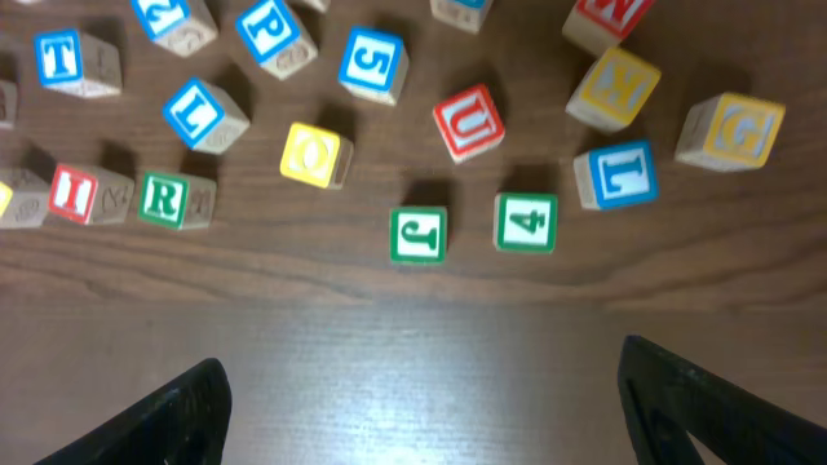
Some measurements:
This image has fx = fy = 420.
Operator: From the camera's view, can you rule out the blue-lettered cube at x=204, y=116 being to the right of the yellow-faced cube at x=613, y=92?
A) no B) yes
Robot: B)
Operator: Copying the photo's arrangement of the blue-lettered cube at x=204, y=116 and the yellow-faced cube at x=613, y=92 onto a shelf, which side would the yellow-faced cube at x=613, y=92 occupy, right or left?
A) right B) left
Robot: A)
